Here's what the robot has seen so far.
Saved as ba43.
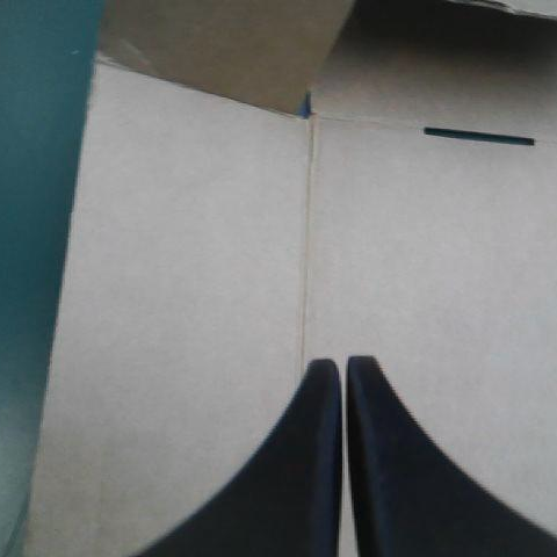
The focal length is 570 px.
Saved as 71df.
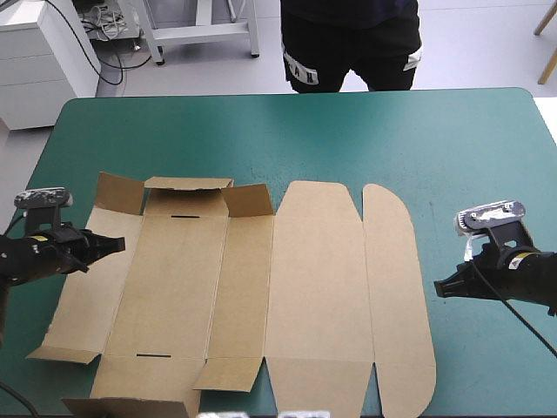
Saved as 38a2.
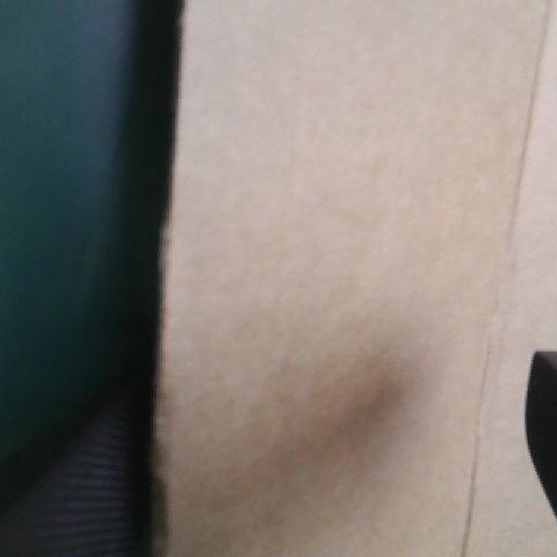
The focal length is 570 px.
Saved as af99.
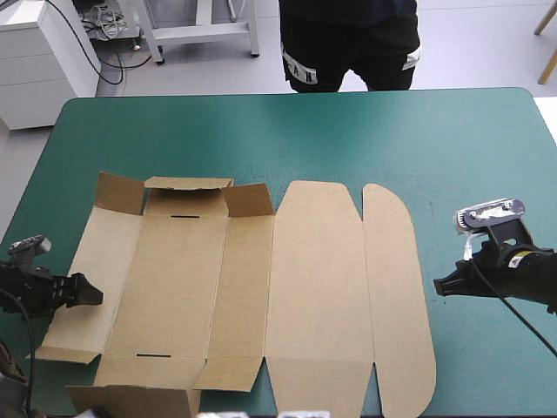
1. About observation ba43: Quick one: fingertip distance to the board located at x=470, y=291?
Roughly 164 millimetres.
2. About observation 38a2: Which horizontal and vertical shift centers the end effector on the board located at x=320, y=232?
5 millimetres left, then 32 millimetres up.
